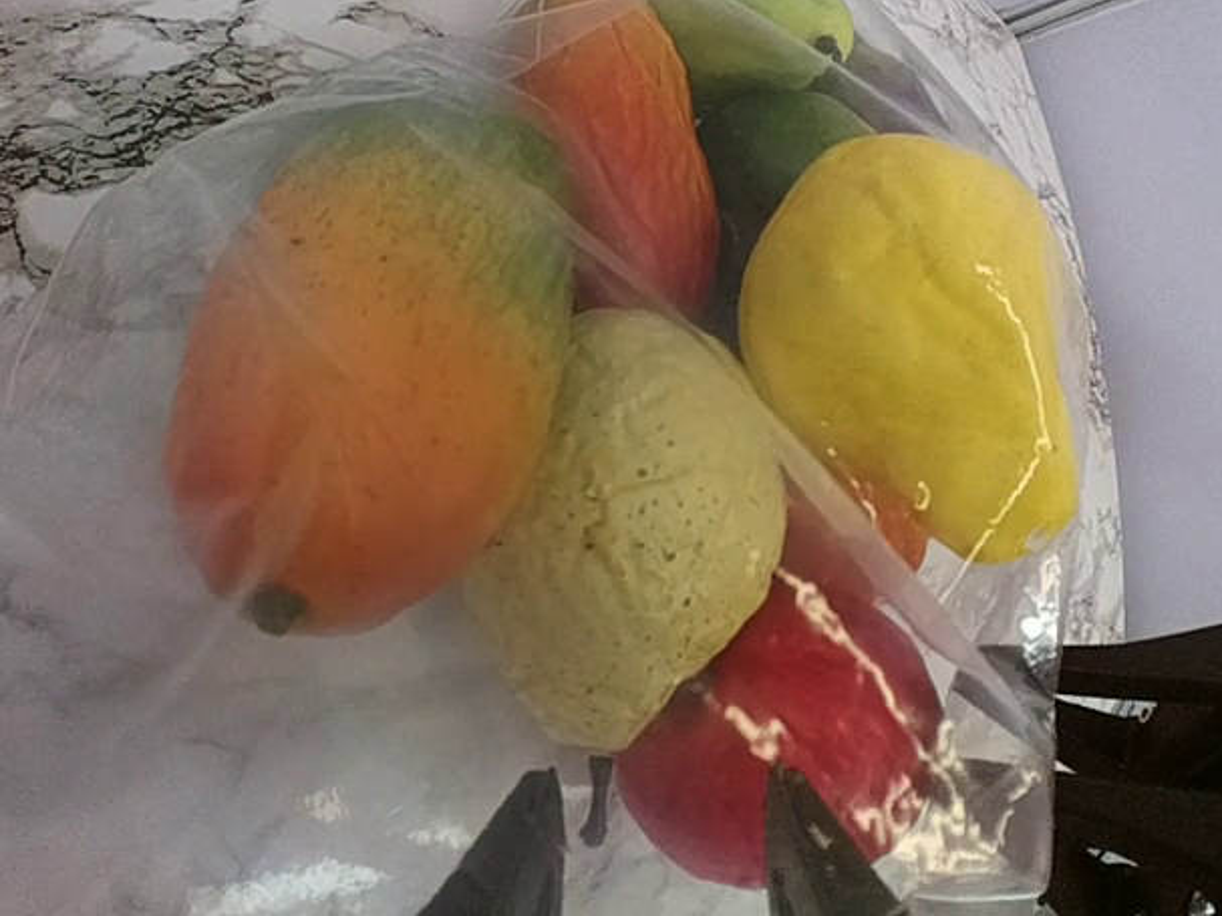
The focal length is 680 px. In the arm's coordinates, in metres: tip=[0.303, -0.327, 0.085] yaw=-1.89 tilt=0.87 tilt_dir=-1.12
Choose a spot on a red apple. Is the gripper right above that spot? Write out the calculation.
Red apple: at (820, 689)
Where the gripper would land: (458, 706)
Offset right in the image ≈ 0.039 m
Offset up in the image ≈ 0.011 m
Image right, in the arm's axes = (cos(yaw), sin(yaw)) = (cos(-1.89), sin(-1.89)) = (-0.314, -0.949)
Image up, in the arm's axes = (-sin(yaw), cos(yaw)) = (0.949, -0.314)
Move = offset right × image right + offset up × image up = 0.039 × (-0.314, -0.949) + 0.011 × (0.949, -0.314) = (-0.002, -0.040) m
Goal = tip + move = (0.303, -0.327) + (-0.002, -0.040) = (0.301, -0.367) m
Length of the move = √((-0.002)² + (-0.040)²) = 0.040 m
Lined up (within 0.02 m)? 0.040 ≥ 0.02, so no
